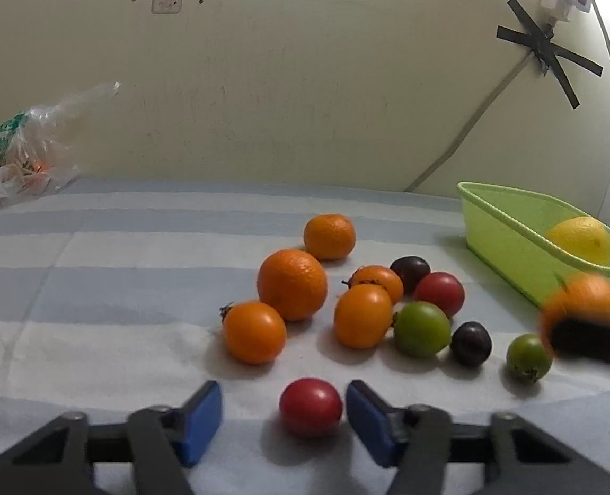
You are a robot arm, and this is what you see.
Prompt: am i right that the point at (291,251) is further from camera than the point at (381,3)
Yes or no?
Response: no

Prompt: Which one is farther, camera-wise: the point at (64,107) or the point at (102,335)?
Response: the point at (64,107)

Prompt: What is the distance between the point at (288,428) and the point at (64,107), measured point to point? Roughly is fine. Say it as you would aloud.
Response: forty-four centimetres

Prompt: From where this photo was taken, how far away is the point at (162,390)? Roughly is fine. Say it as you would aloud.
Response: sixteen centimetres

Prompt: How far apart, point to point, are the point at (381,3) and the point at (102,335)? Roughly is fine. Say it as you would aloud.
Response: forty-five centimetres

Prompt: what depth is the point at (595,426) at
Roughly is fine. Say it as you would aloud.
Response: sixteen centimetres

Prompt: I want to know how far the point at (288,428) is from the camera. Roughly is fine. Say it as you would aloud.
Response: fourteen centimetres

